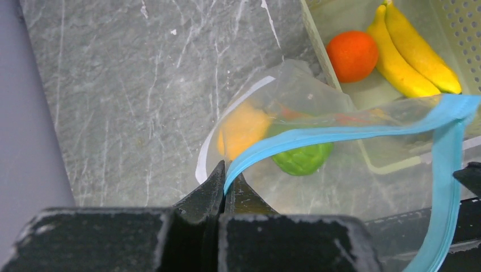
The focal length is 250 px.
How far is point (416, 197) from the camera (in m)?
0.399
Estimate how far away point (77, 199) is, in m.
0.520
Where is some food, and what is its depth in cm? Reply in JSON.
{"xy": [414, 49], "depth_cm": 36.2}
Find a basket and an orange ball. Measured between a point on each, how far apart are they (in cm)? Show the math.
Basket: pixel (444, 20), depth: about 37.6 cm
Orange ball: pixel (353, 52), depth: about 34.6 cm
Gap across the image: about 16.8 cm
Depth gap = 37.6 - 34.6 = 3.0 cm
Straight-line distance = sqrt(gap across the image^2 + depth gap^2) = sqrt(16.8^2 + 3.0^2) = 17.1 cm
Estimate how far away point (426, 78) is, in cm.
35.8
